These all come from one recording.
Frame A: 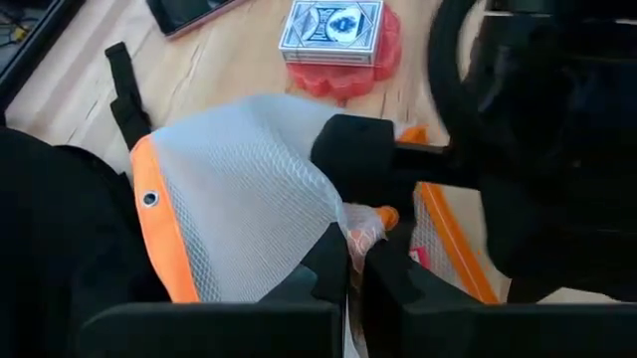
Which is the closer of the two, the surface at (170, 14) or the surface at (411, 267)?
the surface at (411, 267)

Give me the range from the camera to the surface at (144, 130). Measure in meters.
0.330 meters

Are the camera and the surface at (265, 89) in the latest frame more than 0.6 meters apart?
no

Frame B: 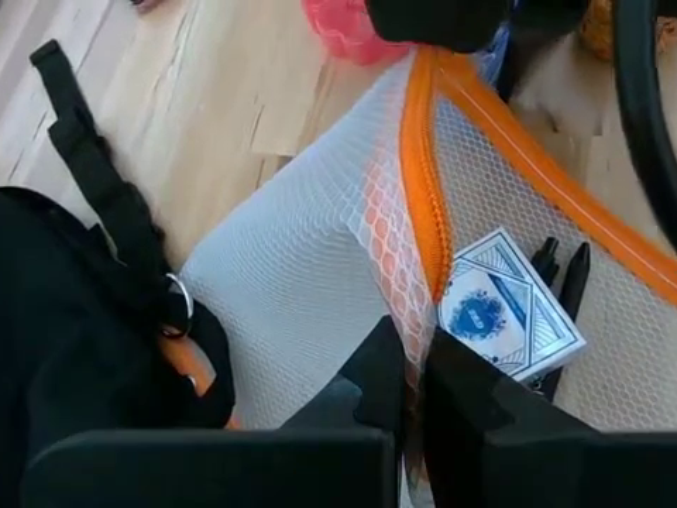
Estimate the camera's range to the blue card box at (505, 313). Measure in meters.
0.203 meters

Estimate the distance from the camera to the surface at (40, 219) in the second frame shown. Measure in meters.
0.268 meters

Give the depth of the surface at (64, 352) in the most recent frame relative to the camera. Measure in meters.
0.235 meters

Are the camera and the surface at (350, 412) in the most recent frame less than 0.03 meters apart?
no

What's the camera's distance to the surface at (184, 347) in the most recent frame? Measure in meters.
0.265 meters

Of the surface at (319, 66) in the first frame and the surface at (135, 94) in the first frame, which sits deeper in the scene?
the surface at (135, 94) in the first frame

